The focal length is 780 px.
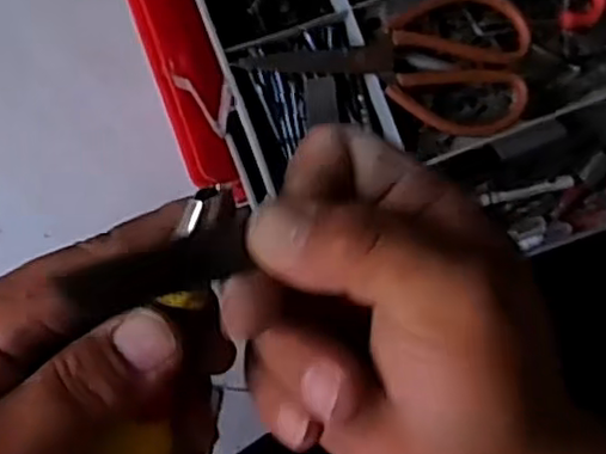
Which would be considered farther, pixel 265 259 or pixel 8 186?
pixel 8 186

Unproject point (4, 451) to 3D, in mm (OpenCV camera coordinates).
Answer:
(-79, 59, 198)

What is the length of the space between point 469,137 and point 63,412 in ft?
1.463

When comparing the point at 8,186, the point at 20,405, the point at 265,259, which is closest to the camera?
the point at 20,405

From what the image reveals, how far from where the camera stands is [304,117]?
56.1 cm

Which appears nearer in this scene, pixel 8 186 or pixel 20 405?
pixel 20 405

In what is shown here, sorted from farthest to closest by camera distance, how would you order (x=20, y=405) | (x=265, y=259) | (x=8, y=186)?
1. (x=8, y=186)
2. (x=265, y=259)
3. (x=20, y=405)

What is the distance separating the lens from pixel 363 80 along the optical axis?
0.584 meters

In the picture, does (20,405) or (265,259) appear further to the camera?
(265,259)

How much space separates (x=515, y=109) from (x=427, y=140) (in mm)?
64

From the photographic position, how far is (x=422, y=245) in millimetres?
223

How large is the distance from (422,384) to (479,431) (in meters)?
0.022

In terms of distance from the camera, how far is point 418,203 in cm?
25.5

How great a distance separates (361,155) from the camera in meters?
0.258

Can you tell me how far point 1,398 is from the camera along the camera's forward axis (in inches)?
8.32

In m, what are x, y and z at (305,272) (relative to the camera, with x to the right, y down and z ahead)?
(0.000, 0.013, 0.227)

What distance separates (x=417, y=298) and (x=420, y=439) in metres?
0.051

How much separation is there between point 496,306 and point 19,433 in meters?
0.134

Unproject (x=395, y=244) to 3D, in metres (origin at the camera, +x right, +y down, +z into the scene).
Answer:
(0.025, 0.005, 0.222)

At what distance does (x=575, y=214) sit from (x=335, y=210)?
1.748 ft

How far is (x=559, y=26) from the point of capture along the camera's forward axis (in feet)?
1.997

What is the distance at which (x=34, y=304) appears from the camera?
22.3 cm

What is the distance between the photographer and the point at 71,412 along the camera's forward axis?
0.209m
